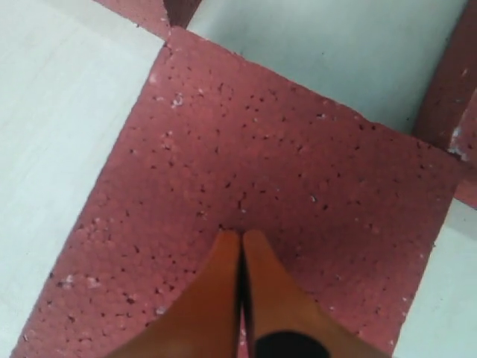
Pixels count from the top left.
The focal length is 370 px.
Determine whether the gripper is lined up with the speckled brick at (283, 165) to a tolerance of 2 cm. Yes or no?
no

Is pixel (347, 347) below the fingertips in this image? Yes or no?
Yes.

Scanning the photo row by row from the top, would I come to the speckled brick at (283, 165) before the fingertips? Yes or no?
Yes.

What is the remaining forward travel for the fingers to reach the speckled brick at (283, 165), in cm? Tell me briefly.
The speckled brick at (283, 165): 1.3 cm.

